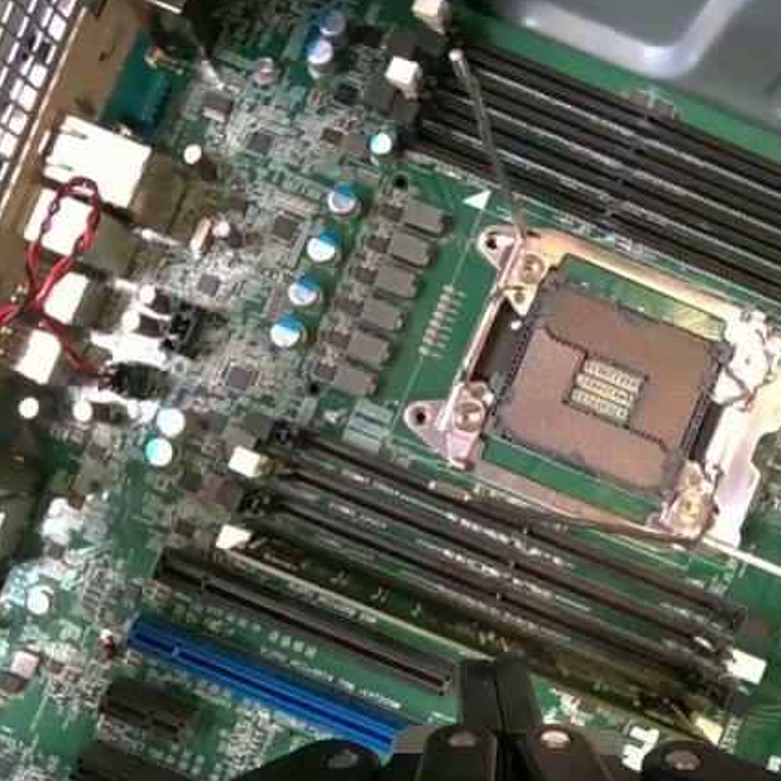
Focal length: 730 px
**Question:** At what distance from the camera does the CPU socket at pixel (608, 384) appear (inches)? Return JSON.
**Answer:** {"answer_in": 8.5}

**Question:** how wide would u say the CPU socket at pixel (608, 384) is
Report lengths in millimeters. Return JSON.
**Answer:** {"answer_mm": 58}

